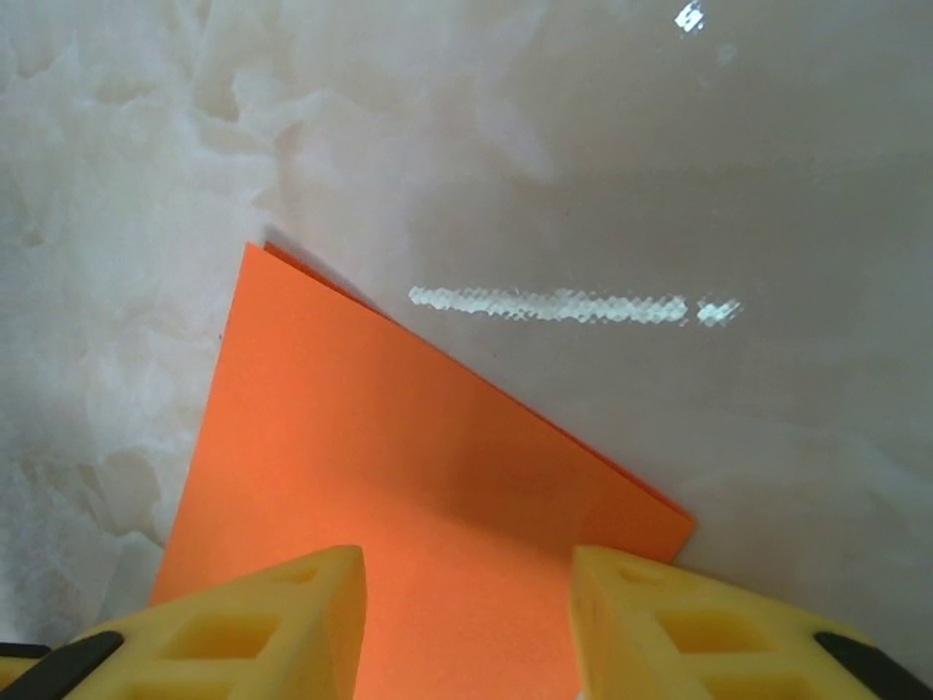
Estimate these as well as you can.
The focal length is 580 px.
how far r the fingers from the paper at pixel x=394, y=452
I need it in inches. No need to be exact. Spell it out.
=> One inch
